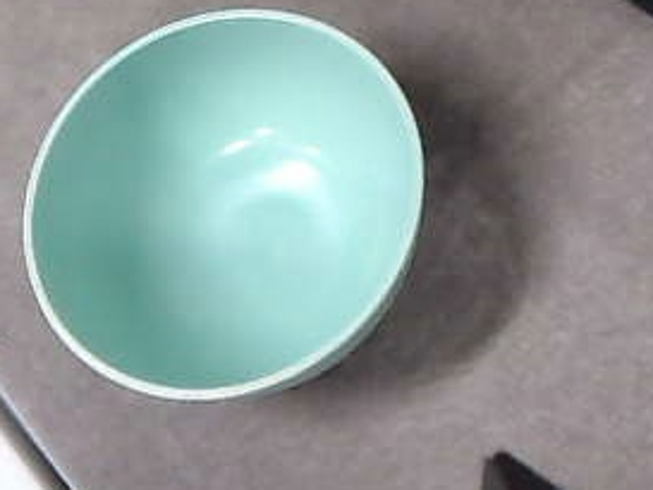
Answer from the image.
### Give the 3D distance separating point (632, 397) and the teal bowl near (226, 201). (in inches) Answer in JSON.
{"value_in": 5.5}

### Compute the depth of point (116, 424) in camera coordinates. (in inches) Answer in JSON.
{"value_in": 13.8}

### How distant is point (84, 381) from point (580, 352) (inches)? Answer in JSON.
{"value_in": 6.3}

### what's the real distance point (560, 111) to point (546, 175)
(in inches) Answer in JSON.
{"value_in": 0.9}

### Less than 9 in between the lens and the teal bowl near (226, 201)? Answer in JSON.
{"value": false}

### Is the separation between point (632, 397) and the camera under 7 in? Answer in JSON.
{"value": false}

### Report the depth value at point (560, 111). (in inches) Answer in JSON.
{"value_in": 13.8}

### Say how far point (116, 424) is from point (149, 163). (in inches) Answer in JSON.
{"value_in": 3.4}

